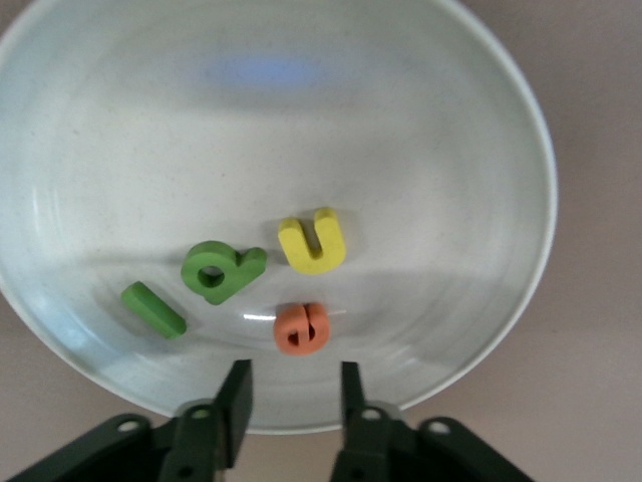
Operator: What distance separates point <25, 396> from the camera?
Robot: about 21 centimeters
Operator: What distance separates point <181, 332> from the camera?
Robot: about 18 centimeters
Operator: What distance separates point <19, 244> from the camera?
Robot: about 14 centimeters
Operator: What distance separates point <289, 339> from the camera?
Robot: about 18 centimeters
